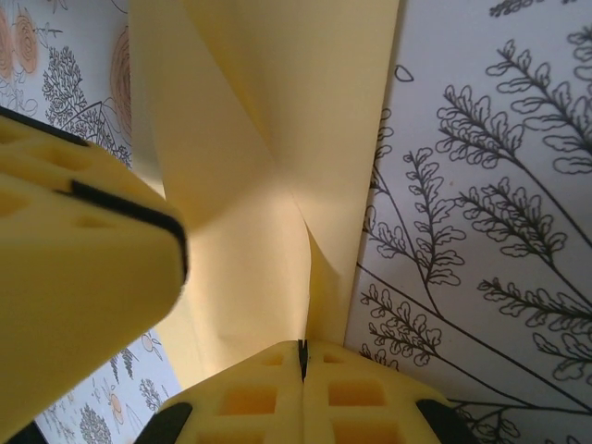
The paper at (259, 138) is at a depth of 8.9cm.
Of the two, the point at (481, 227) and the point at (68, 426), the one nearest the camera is the point at (481, 227).
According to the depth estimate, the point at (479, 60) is 5.9cm from the camera.
